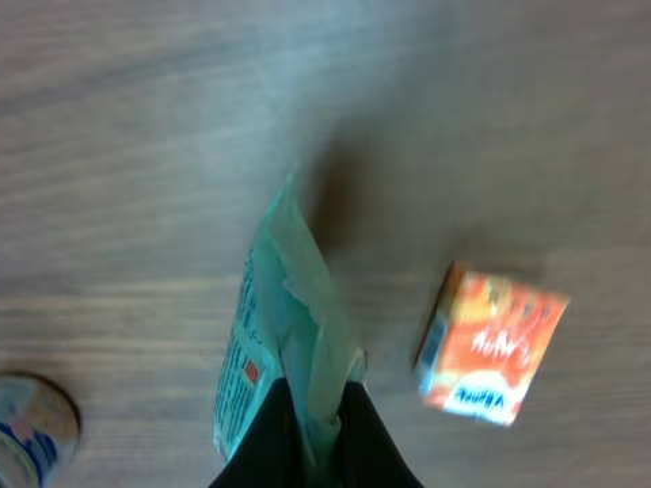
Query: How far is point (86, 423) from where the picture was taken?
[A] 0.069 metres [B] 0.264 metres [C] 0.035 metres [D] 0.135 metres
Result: B
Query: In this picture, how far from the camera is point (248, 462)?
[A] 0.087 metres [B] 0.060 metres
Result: B
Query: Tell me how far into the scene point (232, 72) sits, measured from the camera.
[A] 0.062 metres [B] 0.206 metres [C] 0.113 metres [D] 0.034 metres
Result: B
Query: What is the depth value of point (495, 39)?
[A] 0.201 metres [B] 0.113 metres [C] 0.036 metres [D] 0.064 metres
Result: A
